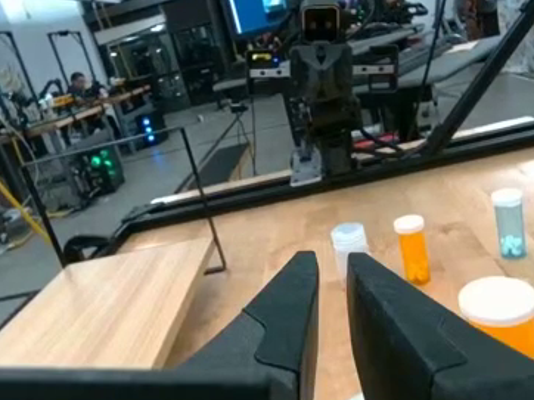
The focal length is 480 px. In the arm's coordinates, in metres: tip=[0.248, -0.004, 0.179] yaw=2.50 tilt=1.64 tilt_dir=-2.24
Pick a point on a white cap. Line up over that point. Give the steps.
White cap: pixel (497, 300)
Going straight down, the gripper lands: below the image
Gap right in the image ≈ 0.091 m
Gap up in the image ≈ 0.157 m
Image right, in the arm's axes = (cos(yaw), sin(yaw)) = (cos(2.50), sin(2.50)) = (-0.801, 0.598)
Image up, in the arm's axes = (-sin(yaw), cos(yaw)) = (-0.598, -0.801)
Move = gap right · image right + gap up · image up = 0.091 · (-0.801, 0.598) + 0.157 · (-0.598, -0.801) = (-0.167, -0.071) m
Goal = tip + move = (0.248, -0.004) + (-0.167, -0.071) = (0.081, -0.075) m
Length of the move = √((-0.167)² + (-0.071)²) = 0.181 m
Lined up before the move (within 0.02 m)? 0.181 ≥ 0.02, so no
